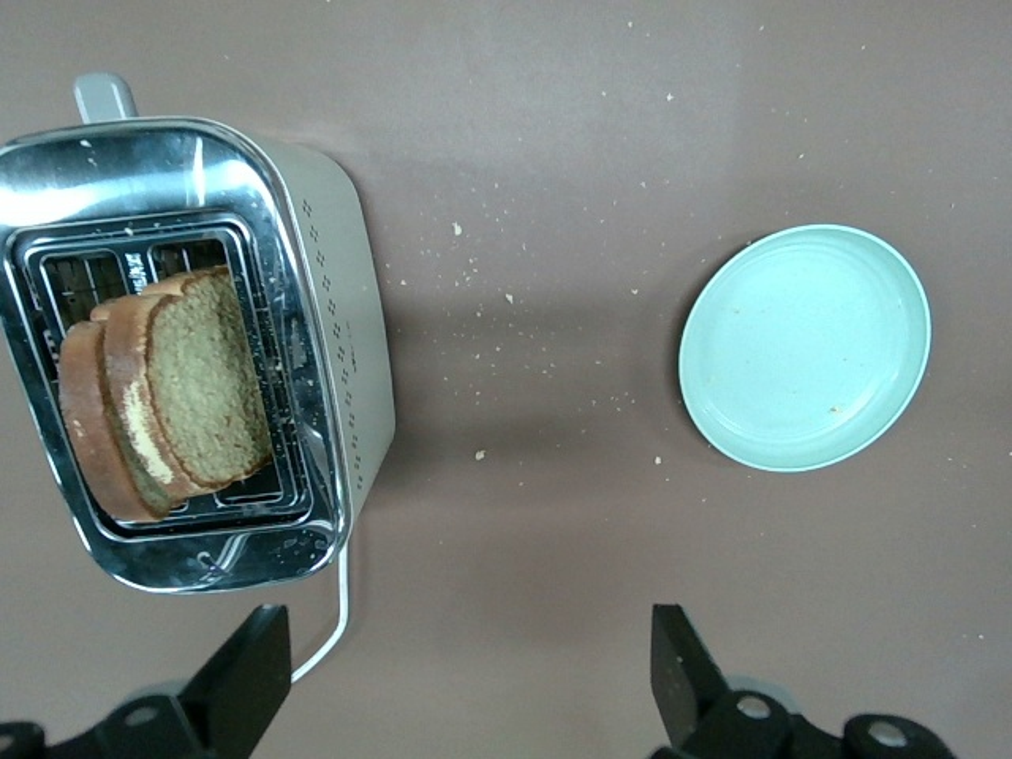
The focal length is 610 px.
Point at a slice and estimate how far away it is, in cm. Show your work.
Position in the image: (120, 483)
Edge pixels: (66, 335), (141, 521)
Span in the image = √((141 - 66)² + (521 - 335)²) = 201 px
Physical span ≈ 9.2 cm
Distance = focal length · physical span / span in the image = 610 · 9.2 / 201 = 27.9 cm
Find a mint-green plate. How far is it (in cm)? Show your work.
Position in the image: (807, 340)
Edge pixels: (710, 441), (898, 254)
Span in the image = √((898 - 710)² + (441 - 254)²) = 265 px
Physical span ≈ 20.1 cm
Distance = focal length · physical span / span in the image = 610 · 20.1 / 265 = 46.3 cm
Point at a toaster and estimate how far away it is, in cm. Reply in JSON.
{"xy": [120, 201], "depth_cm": 28.0}
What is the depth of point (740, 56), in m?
0.435
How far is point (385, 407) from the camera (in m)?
0.454
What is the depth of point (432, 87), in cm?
43.6
